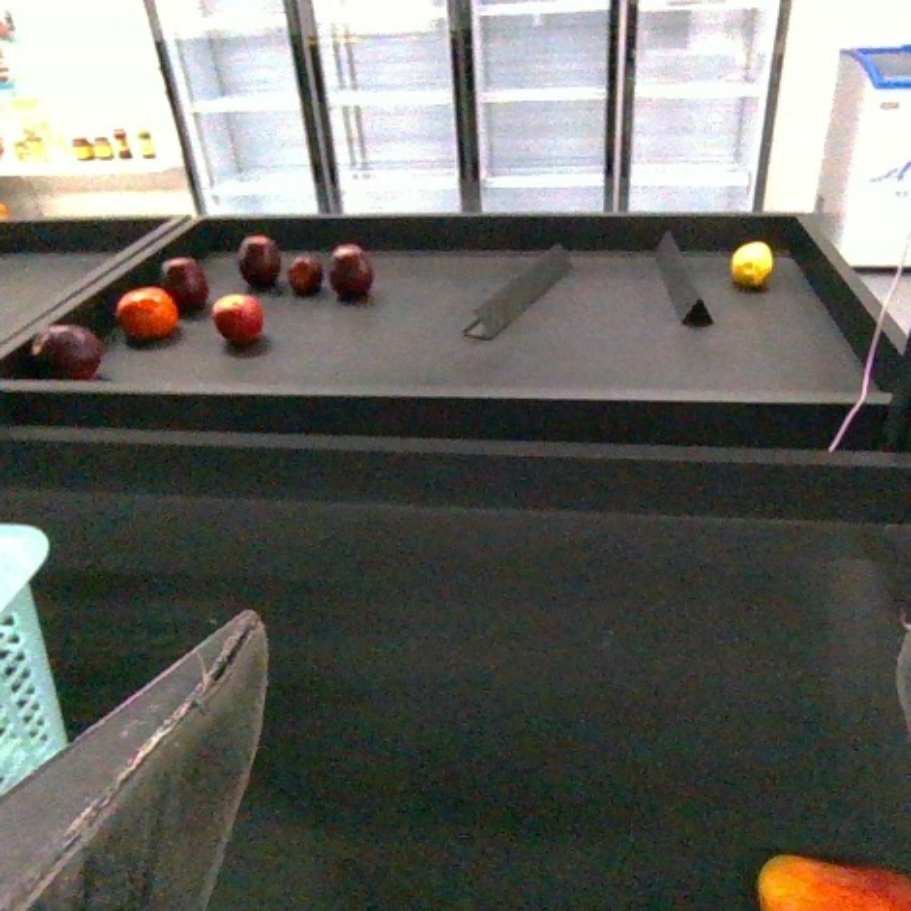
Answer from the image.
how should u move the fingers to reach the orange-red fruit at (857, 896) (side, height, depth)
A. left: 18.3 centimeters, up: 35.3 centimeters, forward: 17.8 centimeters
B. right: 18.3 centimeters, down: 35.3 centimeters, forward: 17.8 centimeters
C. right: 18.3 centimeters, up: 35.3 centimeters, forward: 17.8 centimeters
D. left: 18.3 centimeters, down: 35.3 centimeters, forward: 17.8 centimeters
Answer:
B
